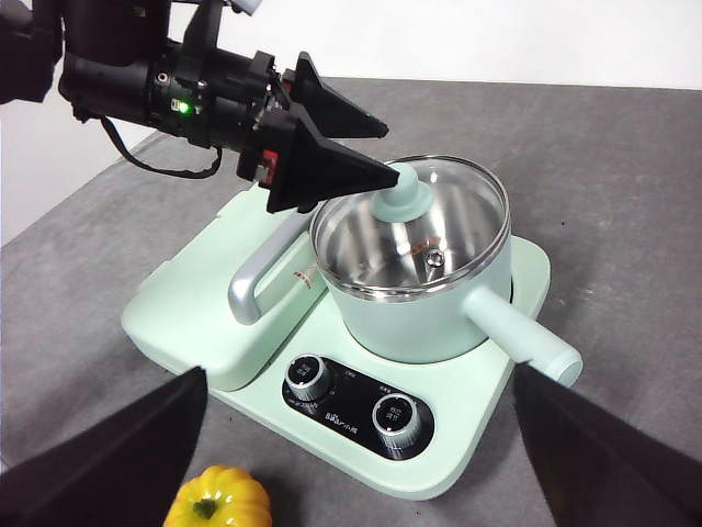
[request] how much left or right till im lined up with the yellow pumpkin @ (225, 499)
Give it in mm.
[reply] left 99 mm
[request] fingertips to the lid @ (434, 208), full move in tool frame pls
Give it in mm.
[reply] right 57 mm, then down 26 mm, then forward 263 mm
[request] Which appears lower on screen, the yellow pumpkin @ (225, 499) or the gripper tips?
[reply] the yellow pumpkin @ (225, 499)
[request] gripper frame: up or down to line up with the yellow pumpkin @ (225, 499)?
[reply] down
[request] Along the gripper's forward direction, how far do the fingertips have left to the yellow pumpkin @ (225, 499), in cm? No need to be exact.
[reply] about 17 cm
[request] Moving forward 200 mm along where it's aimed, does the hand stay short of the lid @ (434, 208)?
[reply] yes
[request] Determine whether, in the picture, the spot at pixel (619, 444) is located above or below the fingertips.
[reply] below
